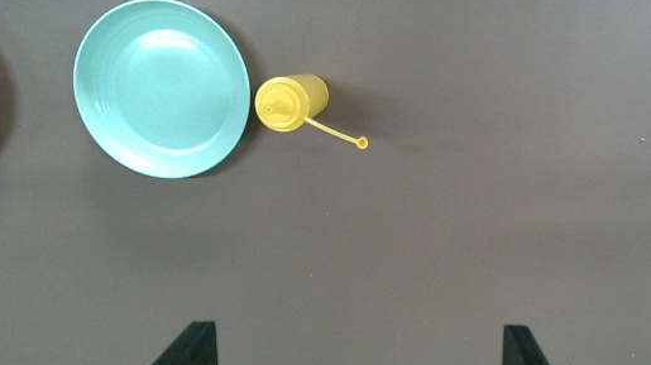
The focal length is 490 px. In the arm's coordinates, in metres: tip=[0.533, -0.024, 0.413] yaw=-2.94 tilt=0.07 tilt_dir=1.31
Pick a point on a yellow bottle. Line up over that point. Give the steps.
Yellow bottle: pixel (290, 101)
Where the gripper would land: (394, 146)
Gap right in the picture ≈ -0.083 m
Gap up in the picture ≈ 0.063 m
Picture right, in the arm's axes = (cos(yaw), sin(yaw)) = (cos(-2.94), sin(-2.94)) = (-0.980, -0.200)
Picture up, in the arm's axes = (-sin(yaw), cos(yaw)) = (0.200, -0.980)
Move = gap right × picture right + gap up × picture up = -0.083 × (-0.980, -0.200) + 0.063 × (0.200, -0.980) = (0.094, -0.045) m
Goal = tip + move = (0.533, -0.024) + (0.094, -0.045) = (0.627, -0.069) m
Distance to move = √(0.094² + (-0.045)²) = 0.104 m
Lined up before moving (within 0.02 m)? 0.104 ≥ 0.02, so no
